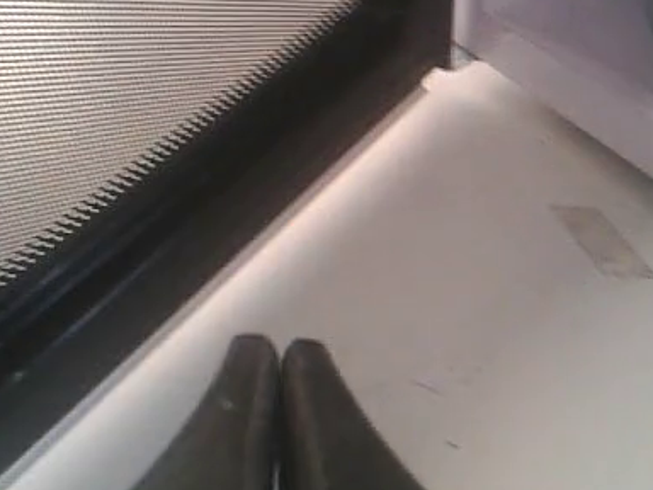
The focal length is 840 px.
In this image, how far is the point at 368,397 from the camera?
0.350 m

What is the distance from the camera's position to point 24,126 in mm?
264

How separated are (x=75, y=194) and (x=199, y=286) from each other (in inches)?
3.65

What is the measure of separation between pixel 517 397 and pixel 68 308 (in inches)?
7.03

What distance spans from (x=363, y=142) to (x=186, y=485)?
14.87 inches

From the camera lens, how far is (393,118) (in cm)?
46.5

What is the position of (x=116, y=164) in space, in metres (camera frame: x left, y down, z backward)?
(0.078, -0.030, -0.306)

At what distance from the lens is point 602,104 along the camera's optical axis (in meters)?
0.398

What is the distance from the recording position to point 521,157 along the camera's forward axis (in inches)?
17.27

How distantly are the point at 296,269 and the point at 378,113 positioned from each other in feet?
0.337

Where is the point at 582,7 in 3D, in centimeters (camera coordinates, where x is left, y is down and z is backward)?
(-13.0, -12.1, -42.9)

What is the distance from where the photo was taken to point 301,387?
0.100 meters

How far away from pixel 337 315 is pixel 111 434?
108mm

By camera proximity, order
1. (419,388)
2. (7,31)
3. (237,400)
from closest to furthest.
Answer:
(237,400) < (7,31) < (419,388)

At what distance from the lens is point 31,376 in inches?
11.67

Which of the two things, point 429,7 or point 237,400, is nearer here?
point 237,400

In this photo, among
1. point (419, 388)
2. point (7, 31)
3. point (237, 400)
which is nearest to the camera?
point (237, 400)

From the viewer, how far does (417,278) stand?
38.9 cm

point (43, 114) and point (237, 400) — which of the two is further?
point (43, 114)

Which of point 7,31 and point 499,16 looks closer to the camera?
point 7,31

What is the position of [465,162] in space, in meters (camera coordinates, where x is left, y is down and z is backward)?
(-0.072, -0.043, -0.439)

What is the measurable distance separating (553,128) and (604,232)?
3.01 inches

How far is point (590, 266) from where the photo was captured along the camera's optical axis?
0.388 meters
